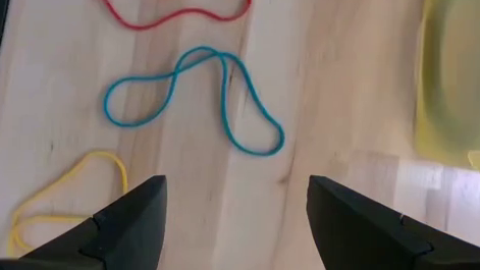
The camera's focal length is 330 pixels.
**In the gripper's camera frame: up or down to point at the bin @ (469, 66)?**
up

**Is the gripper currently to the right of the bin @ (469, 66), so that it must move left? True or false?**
false

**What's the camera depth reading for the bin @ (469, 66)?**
21.5 centimeters

